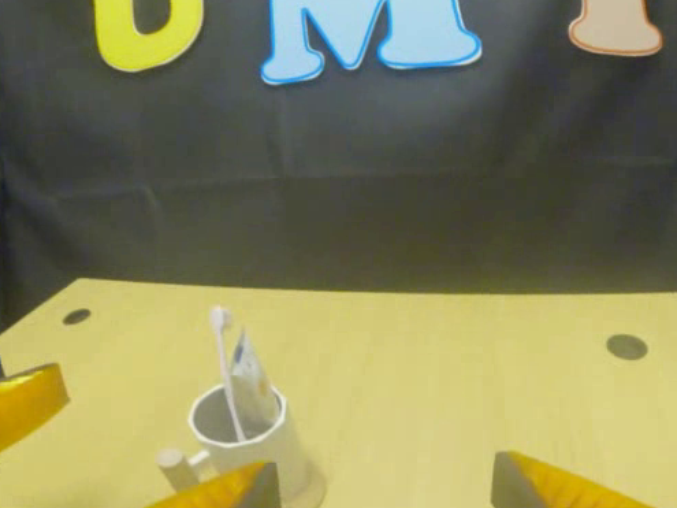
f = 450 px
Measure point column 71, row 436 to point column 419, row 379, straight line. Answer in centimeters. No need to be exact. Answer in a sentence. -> Point column 419, row 379 lies at a distance from point column 71, row 436 of about 41 centimeters.
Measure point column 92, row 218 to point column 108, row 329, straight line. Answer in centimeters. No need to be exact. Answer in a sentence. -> Point column 108, row 329 lies at a distance from point column 92, row 218 of about 40 centimeters.
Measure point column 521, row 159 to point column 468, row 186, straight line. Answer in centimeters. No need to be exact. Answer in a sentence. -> Point column 468, row 186 lies at a distance from point column 521, row 159 of about 9 centimeters.
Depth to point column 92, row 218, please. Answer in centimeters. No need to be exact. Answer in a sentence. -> The estimated depth of point column 92, row 218 from the camera is 89 centimeters.
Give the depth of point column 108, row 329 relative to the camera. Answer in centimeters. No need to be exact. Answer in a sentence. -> In this image, the depth of point column 108, row 329 is roughly 63 centimeters.
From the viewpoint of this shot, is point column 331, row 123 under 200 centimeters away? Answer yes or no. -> yes
